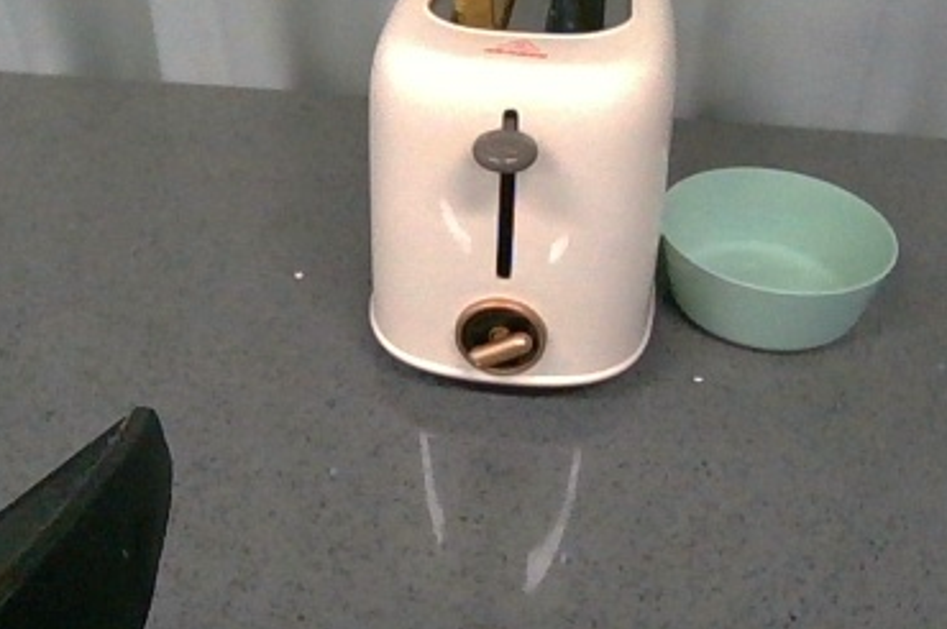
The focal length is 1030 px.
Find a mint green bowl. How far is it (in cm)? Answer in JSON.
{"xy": [779, 259], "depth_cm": 56.5}
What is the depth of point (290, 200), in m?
0.623
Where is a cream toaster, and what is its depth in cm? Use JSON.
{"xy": [518, 139], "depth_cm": 37.4}
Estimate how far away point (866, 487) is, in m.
0.426
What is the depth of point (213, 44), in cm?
72.5
